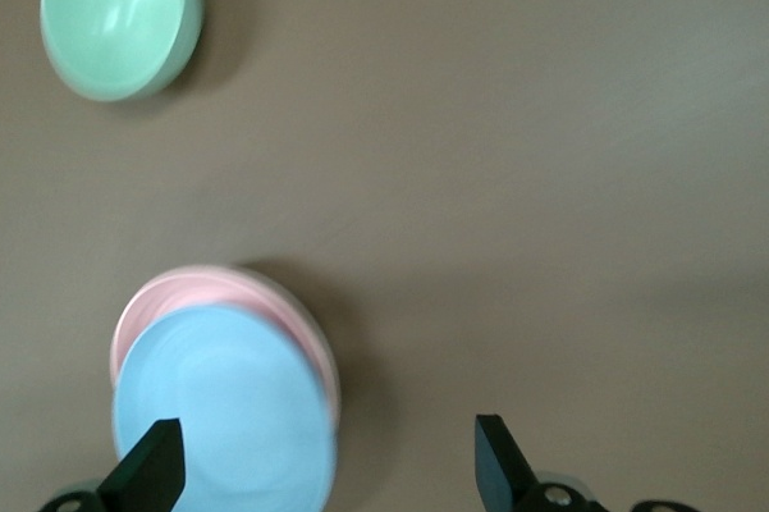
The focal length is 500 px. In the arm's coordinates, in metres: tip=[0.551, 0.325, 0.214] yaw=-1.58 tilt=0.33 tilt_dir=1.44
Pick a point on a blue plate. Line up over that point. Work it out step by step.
Blue plate: at (225, 423)
Spot straight below the gripper: (436, 305)
Gap right in the image ≈ -0.145 m
Gap up in the image ≈ -0.083 m
Image right, in the arm's axes = (cos(yaw), sin(yaw)) = (cos(-1.58), sin(-1.58)) = (-0.009, -1.000)
Image up, in the arm's axes = (-sin(yaw), cos(yaw)) = (1.000, -0.009)
Move = gap right × image right + gap up × image up = -0.145 × (-0.009, -1.000) + (-0.083) × (1.000, -0.009) = (-0.082, 0.146) m
Target = tip + move = (0.551, 0.325) + (-0.082, 0.146) = (0.469, 0.471) m
Distance to move = √((-0.082)² + 0.146²) = 0.167 m
Lined up to begin with (within 0.02 m)? 0.167 ≥ 0.02, so no
